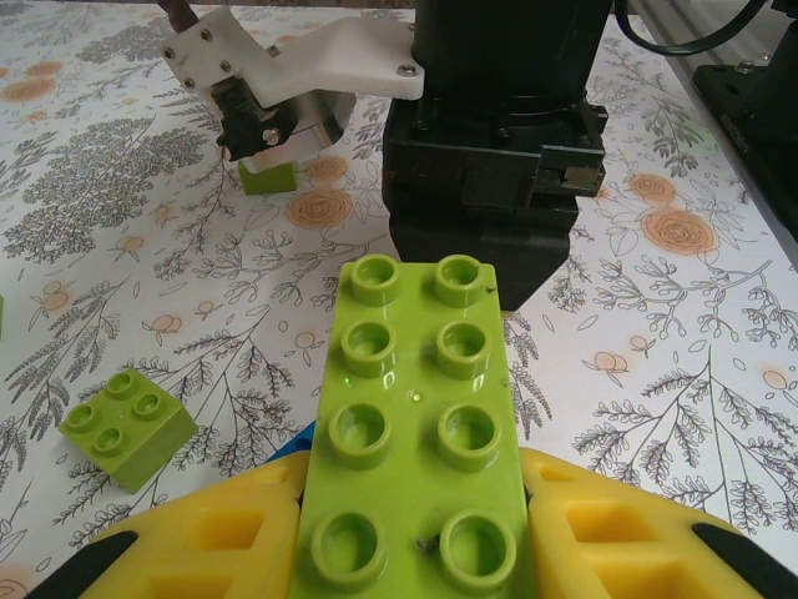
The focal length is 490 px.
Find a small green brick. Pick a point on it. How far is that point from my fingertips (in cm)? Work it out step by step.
Where the fingertips would meet: at (412, 478), depth ≈ 9.4 cm
Small green brick: at (131, 427), depth ≈ 17.1 cm
Forward = object depth - fingertip depth = 17.1 - 9.4 = 7.7 cm
Right of the fingertips ≈ -9.8 cm
Down from the fingertips ≈ 1.1 cm
Straight-line distance = sqrt(forward^2 + right^2 + down^2) = sqrt(7.7^2 + (-9.8)^2 + 1.1^2) = 12.5 cm
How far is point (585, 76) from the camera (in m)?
0.142
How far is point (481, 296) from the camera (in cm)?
9.3
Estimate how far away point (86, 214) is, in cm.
28.4
